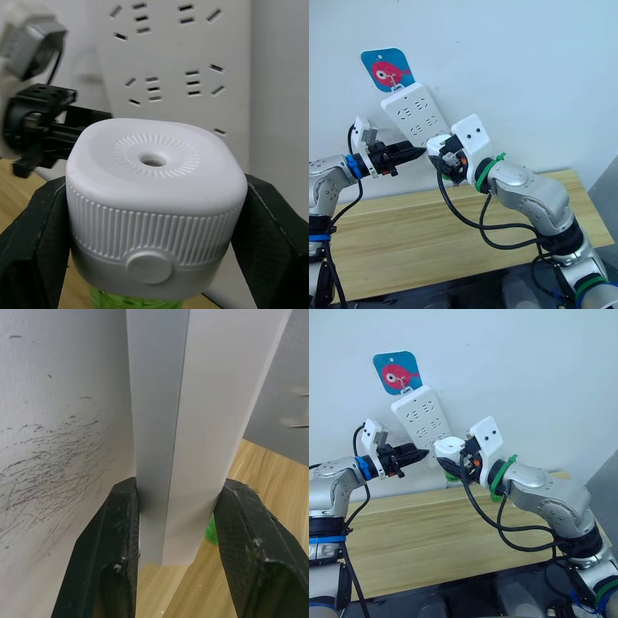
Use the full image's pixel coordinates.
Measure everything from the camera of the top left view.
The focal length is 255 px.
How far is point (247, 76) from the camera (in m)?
0.144
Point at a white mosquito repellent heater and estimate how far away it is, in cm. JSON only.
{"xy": [154, 193], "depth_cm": 6.6}
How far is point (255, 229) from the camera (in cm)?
7.4
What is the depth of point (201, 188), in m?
0.069
